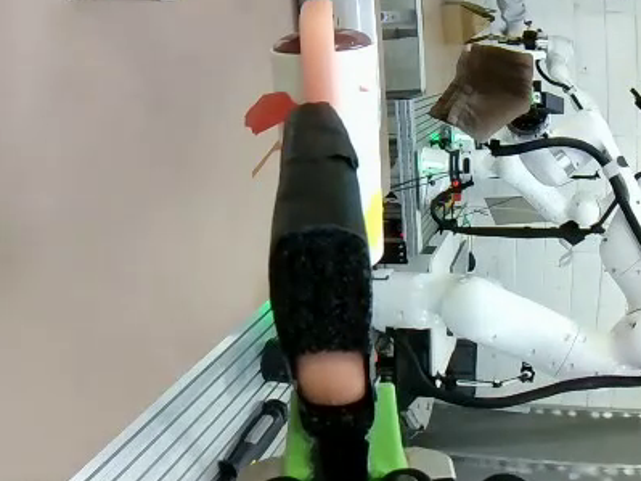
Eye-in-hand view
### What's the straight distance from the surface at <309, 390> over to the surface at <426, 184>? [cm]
around 220.3 centimetres

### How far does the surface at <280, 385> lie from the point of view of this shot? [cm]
around 106.3 centimetres

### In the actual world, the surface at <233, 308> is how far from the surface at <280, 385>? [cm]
around 46.6 centimetres

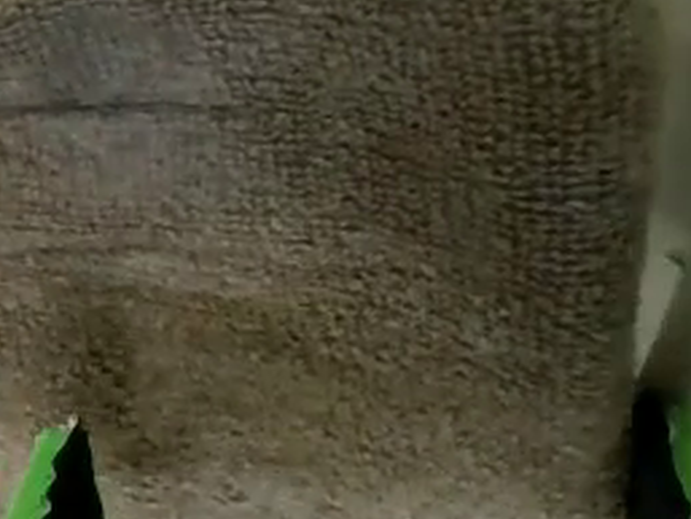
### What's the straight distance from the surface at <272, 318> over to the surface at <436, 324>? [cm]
around 2.4 centimetres

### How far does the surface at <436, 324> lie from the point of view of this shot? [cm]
around 13.1 centimetres

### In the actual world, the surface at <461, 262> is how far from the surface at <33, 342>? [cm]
around 6.6 centimetres

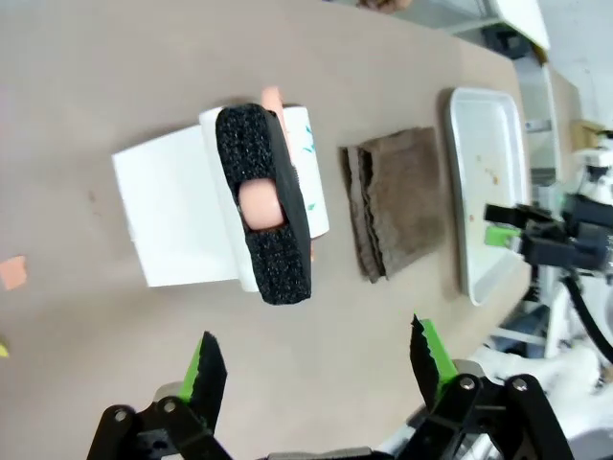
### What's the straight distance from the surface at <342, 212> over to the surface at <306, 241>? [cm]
around 20.3 centimetres

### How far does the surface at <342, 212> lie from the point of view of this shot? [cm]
around 35.7 centimetres

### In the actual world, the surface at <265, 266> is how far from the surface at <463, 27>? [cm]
around 134.1 centimetres

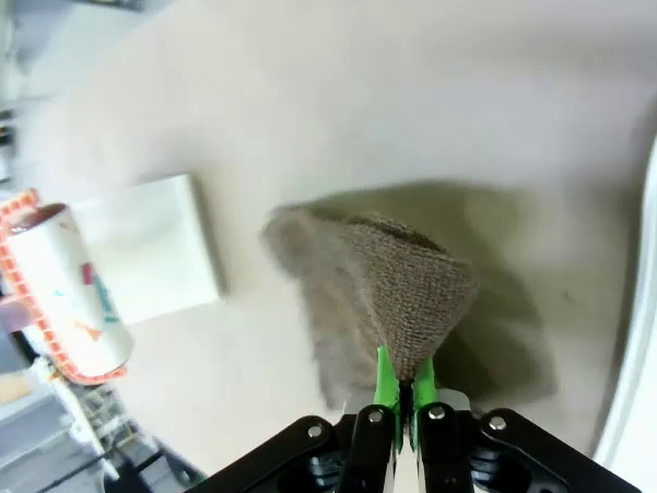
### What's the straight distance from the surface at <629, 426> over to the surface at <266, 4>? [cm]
around 31.4 centimetres

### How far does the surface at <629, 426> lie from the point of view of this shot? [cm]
around 15.5 centimetres

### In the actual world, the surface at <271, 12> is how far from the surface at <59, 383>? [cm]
around 215.2 centimetres

